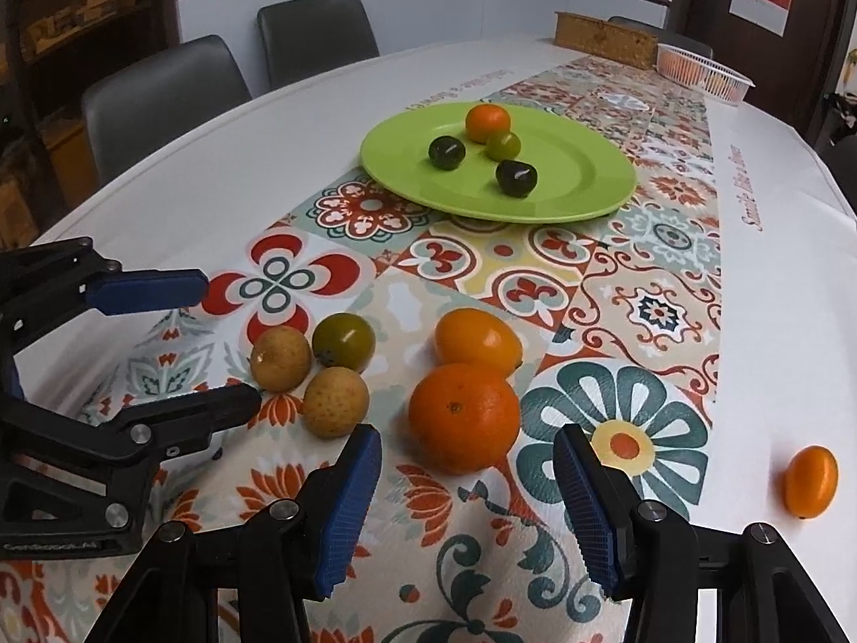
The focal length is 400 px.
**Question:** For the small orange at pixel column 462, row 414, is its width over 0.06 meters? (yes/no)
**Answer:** No.

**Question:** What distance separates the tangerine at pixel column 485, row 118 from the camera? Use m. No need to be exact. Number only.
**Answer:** 0.31

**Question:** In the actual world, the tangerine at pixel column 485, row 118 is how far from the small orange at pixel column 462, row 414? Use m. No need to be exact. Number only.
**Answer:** 0.27

